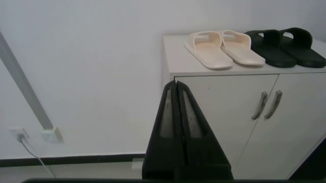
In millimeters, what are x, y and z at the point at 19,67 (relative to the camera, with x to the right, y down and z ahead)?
(-494, -95, 583)

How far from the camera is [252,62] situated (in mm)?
344

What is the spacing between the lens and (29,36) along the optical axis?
20.82 inches

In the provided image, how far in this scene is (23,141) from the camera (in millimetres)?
787

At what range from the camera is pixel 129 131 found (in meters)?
0.797

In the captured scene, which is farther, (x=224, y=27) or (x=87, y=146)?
(x=87, y=146)

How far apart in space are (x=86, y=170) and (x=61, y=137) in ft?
0.757

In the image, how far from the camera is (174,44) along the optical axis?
0.470 meters

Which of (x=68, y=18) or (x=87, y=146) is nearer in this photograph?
(x=68, y=18)

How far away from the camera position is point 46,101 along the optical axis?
0.671 meters

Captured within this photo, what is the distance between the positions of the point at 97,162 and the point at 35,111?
1.348ft

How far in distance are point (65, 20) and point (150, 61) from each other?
0.961ft

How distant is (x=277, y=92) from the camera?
15.10 inches

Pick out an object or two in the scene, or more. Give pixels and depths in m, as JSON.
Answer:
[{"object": "cabinet", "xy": [224, 117], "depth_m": 0.420}]

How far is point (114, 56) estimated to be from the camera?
584 millimetres

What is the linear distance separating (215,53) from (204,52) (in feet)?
0.082

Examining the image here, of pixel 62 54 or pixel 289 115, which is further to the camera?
pixel 62 54

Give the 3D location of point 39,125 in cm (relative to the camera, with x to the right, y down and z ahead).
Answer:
(-53.7, 14.1, 73.9)
